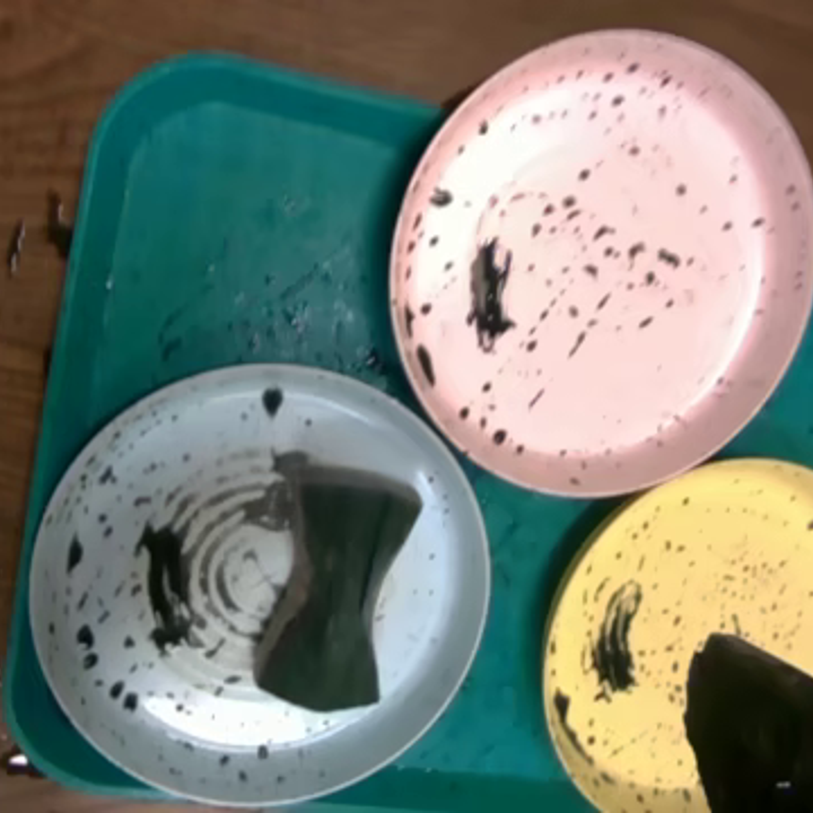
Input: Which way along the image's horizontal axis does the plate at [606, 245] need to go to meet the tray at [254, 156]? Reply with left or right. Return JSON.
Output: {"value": "left"}
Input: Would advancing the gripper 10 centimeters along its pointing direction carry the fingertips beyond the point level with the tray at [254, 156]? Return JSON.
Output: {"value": false}
